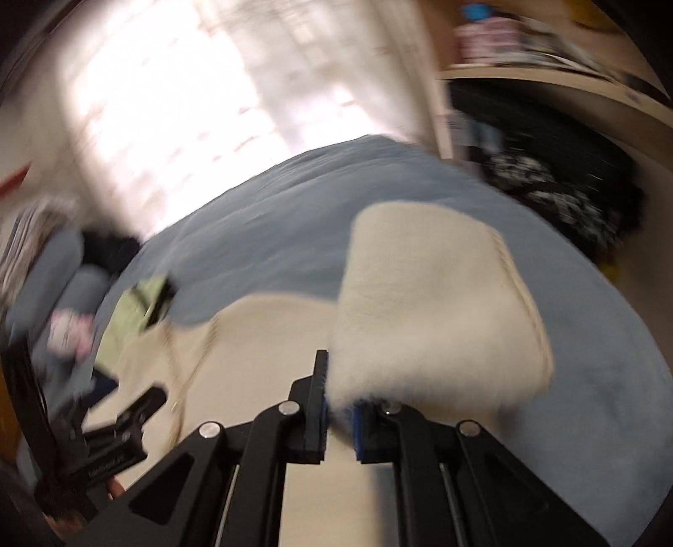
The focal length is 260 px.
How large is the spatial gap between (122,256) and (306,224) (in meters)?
1.12

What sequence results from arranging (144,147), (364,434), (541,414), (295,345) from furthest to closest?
(144,147) → (295,345) → (541,414) → (364,434)

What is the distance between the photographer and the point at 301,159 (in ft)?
3.29

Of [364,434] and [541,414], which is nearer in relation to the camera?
[364,434]

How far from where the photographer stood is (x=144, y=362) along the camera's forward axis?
396mm

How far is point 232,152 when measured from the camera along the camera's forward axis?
3.560 ft

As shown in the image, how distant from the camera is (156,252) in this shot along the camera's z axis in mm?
907

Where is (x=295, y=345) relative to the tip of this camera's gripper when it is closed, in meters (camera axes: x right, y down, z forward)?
(-0.055, 0.037, 0.197)

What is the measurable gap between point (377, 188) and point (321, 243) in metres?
0.22

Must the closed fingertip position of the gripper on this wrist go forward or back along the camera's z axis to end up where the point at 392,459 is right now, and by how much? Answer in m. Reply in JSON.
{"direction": "back", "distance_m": 0.064}

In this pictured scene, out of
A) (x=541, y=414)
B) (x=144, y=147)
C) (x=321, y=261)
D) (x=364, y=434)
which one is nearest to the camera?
(x=364, y=434)

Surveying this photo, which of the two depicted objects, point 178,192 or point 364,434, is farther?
point 178,192

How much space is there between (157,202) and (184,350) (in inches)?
46.77

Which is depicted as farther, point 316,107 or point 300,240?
point 316,107

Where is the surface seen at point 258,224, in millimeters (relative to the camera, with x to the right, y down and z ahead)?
(-213, -174, 660)

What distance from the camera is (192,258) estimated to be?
67.1cm

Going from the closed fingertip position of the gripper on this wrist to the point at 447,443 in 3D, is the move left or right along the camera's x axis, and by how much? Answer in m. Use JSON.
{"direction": "right", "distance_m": 0.033}

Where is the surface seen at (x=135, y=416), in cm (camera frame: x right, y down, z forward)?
(-14.8, 9.3, 12.7)

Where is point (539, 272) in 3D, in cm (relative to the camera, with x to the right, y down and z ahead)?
(27.4, -2.2, 27.0)

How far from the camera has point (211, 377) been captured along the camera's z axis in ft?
1.08

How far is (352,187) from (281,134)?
0.70 m

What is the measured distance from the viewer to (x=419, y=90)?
0.83m

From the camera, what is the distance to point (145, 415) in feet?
0.45

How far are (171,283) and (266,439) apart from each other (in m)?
0.66

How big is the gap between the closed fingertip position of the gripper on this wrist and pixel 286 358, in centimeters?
20.4

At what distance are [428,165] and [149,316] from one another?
2.625 feet

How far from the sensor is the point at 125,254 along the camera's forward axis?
3.250ft
